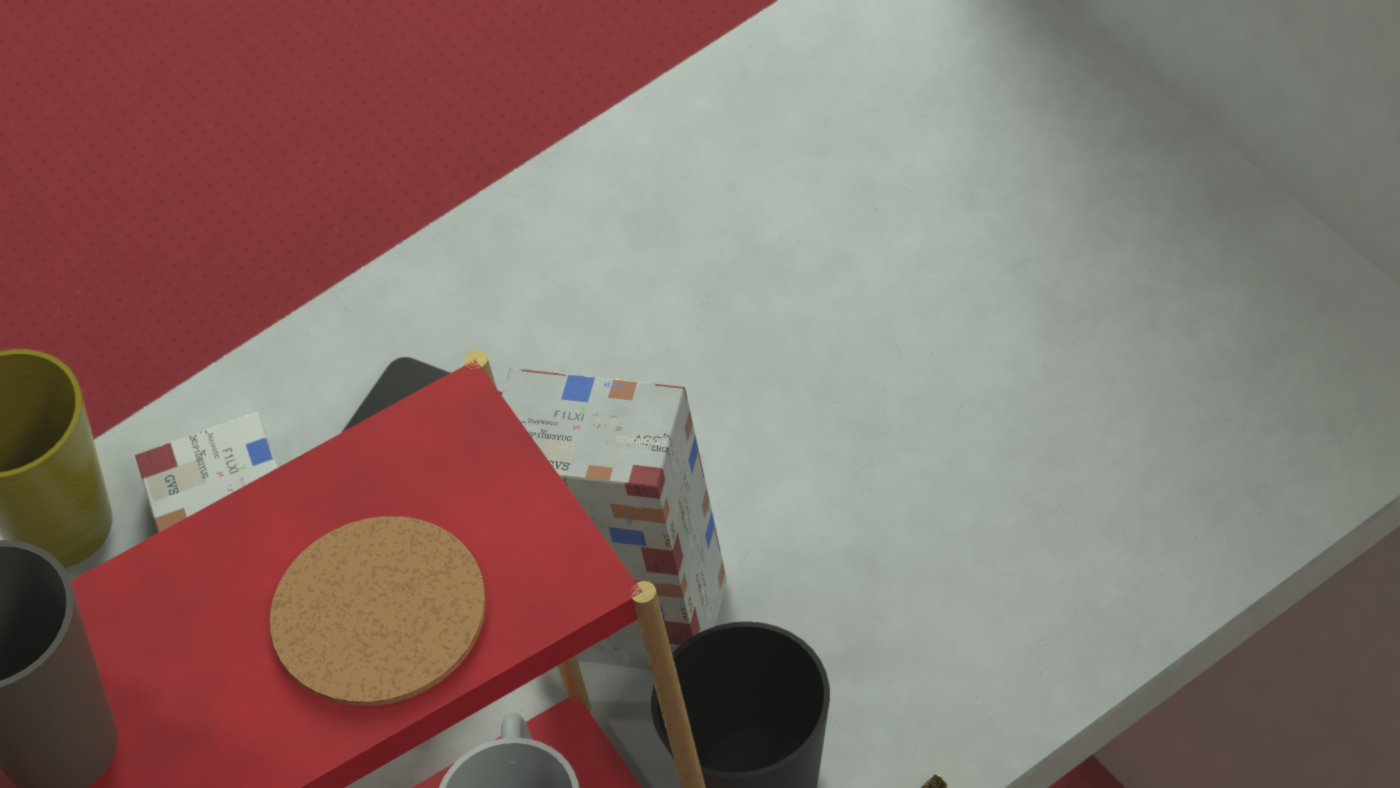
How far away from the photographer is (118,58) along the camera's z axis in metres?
3.40

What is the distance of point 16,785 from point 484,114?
1951 millimetres

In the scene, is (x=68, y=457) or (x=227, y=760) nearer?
(x=227, y=760)

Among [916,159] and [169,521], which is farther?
[916,159]

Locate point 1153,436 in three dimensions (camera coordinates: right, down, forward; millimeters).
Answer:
(252, 24, 1821)

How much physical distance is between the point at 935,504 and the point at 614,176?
12.35 inches

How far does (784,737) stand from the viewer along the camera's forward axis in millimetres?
1733

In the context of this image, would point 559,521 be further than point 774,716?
No

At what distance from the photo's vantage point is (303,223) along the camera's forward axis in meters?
3.24

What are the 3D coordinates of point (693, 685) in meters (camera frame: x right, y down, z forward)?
(-0.003, 0.151, 1.700)

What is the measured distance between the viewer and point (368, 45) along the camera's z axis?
3.37 m

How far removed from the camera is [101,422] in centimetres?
312.7

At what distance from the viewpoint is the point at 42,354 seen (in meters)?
1.81

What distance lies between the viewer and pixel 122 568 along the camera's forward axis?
1463 mm

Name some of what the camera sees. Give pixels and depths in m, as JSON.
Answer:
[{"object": "cup", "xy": [752, 706], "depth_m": 1.728}]

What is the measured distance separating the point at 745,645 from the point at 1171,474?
27.5cm

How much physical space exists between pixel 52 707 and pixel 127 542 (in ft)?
1.75

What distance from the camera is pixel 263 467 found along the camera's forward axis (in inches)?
72.75
